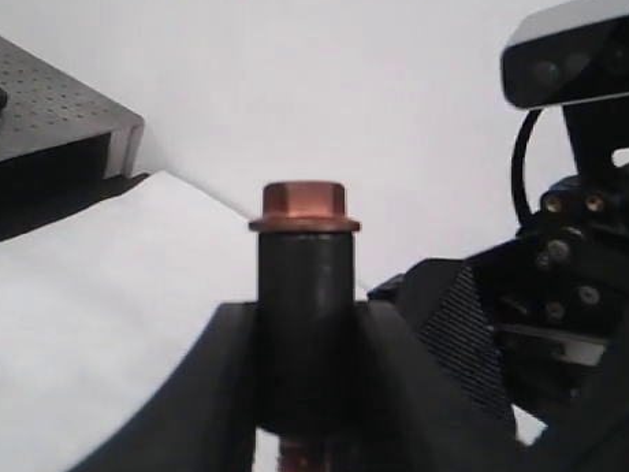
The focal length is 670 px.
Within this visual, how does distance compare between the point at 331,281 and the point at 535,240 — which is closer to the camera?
the point at 331,281

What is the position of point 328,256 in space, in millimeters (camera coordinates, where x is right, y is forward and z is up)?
(2, 110, -3)

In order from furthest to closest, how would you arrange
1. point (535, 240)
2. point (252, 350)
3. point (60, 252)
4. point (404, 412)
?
point (60, 252) → point (535, 240) → point (252, 350) → point (404, 412)

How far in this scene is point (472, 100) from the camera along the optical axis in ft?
2.18

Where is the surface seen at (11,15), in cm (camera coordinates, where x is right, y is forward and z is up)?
(-39.2, 84.8, 28.4)

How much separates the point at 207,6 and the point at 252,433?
0.70 m

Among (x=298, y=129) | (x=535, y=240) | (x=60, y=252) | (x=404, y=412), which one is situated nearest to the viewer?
(x=404, y=412)

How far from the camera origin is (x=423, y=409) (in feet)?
0.27

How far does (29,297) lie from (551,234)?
19.23 inches

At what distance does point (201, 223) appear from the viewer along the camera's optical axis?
2.520 ft

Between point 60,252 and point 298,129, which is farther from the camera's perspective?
point 298,129

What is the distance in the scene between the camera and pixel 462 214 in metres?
0.71

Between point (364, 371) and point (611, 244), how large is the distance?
0.11 meters

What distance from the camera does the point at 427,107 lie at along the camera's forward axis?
683 millimetres

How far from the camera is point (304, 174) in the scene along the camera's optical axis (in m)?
0.77

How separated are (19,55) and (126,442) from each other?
2.875ft

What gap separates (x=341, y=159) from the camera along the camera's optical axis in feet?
2.43

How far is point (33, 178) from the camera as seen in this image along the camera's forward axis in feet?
2.26

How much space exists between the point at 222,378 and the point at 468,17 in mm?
612

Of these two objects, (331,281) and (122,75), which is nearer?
(331,281)

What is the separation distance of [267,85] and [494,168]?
0.26 meters

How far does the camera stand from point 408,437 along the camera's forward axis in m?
0.08

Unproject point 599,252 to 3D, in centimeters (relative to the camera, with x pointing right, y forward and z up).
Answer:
(7.9, 19.2, -0.4)
